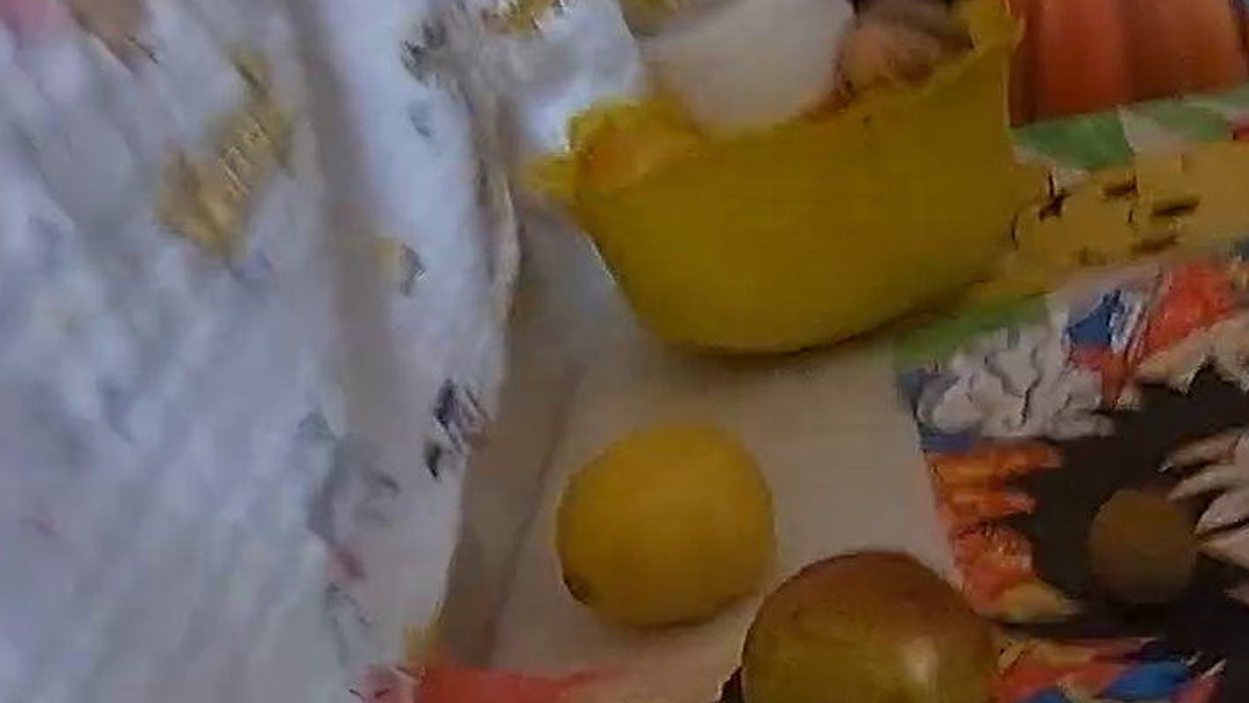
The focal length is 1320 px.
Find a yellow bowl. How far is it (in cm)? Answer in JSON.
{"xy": [801, 233], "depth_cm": 46.5}
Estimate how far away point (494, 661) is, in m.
0.383
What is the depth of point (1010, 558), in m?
0.340
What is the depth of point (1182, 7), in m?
0.802
